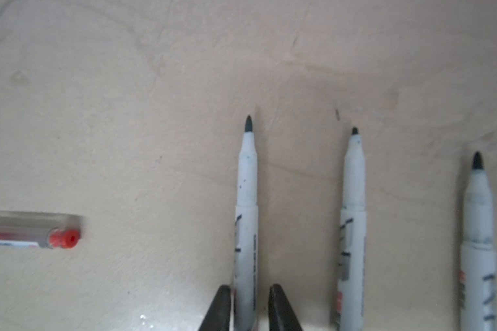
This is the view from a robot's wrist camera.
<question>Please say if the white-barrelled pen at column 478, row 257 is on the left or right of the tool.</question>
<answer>Right.</answer>
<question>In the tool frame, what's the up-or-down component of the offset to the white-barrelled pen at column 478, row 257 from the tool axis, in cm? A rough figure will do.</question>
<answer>Up 2cm.</answer>
